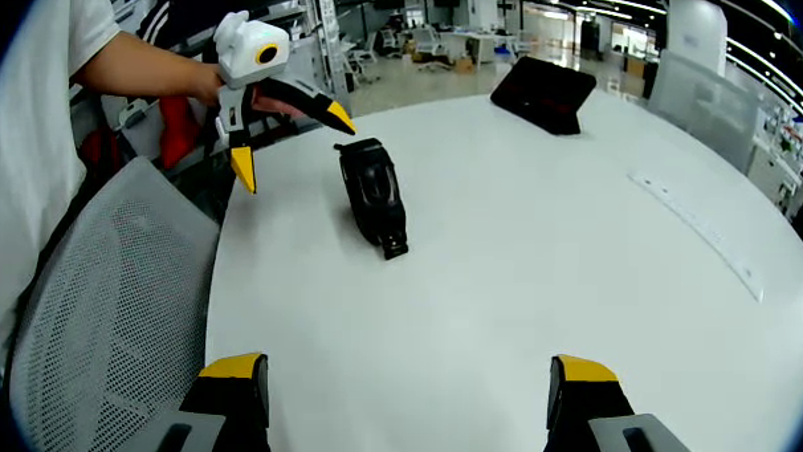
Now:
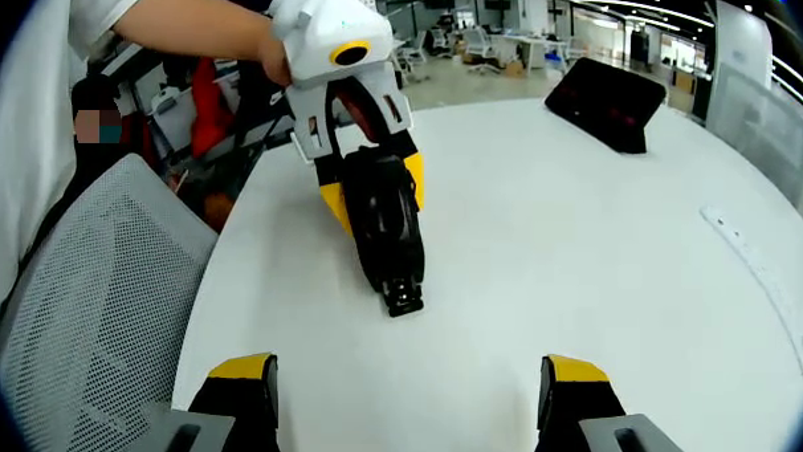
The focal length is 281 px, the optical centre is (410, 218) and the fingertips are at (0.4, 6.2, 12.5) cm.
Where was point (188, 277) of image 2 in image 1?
[199, 265]
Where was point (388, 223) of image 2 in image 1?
[380, 190]
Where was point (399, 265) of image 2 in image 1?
[389, 223]
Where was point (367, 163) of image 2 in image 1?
[359, 151]
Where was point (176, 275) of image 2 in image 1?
[187, 264]
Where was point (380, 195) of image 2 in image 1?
[372, 173]
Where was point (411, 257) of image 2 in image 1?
[397, 217]
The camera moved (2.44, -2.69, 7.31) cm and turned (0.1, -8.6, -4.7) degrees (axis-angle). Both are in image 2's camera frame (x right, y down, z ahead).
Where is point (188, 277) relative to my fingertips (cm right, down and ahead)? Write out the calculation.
Same point in image 1: (199, 265)
Lens distortion: too large to triangulate
Depth ~ 23.2 cm
Right of the camera ~ -24.2 cm
Down from the camera ~ 6.5 cm
Offset = (right, down, depth) - fingertips = (-24.2, 6.5, 23.2) - (0.4, 6.2, 12.5) = (-24.6, 0.3, 10.7) cm
Is that point where the fingertips would close? no
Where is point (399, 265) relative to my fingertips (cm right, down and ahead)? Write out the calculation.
Same point in image 1: (389, 223)
Lens distortion: small
With the camera's turn undone = (389, 223) rotated by (-0.1, 8.6, 4.7) degrees = (431, 223)
Disparity in y = 223 - 265 = -42 px
Pixels from centre = 223 - 218 = 5 px
Depth = (focal length * move down - pixels from centre * move ahead) / disparity = (281 * (-2.69) - 5 * 7.31) / (-42) = (-755.89 - 36.55) / (-42) = -792.44 / (-42) = 18.9 cm
Right of the camera = (x - centre x) * depth / focal length = (399 - 410) * 18.9 / 281 = -0.7 cm
Down from the camera = (y - centre y) * depth / focal length = (265 - 218) * 18.9 / 281 = 3.2 cm
Offset = (right, down, depth) - fingertips = (-0.7, 3.2, 18.9) - (0.4, 6.2, 12.5) = (-1.1, -3.0, 6.4) cm
Is that point where the fingertips would close? no
